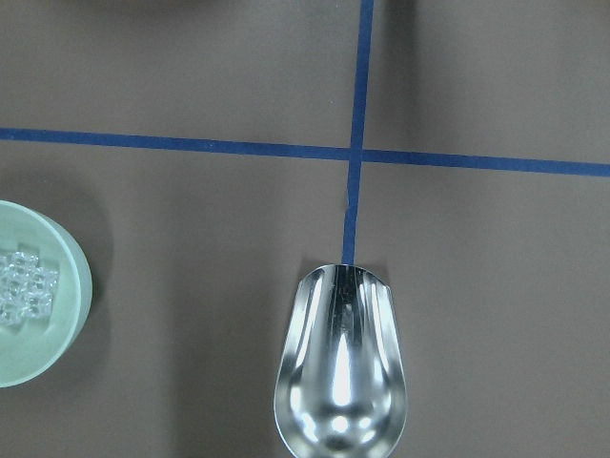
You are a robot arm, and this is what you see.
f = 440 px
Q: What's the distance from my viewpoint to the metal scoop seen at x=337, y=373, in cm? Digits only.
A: 34
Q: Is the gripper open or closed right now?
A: I can't tell, since no gripper fingers are clearly visible in this view.
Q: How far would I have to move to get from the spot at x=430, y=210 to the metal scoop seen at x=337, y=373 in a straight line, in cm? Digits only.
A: 15
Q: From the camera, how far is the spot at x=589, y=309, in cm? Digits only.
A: 35
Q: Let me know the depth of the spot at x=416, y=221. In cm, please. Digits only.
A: 36
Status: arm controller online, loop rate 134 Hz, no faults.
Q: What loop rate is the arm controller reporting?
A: 134 Hz
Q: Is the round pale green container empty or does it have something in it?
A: Has clear pieces in it
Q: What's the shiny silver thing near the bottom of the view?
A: It's a metal scoop.
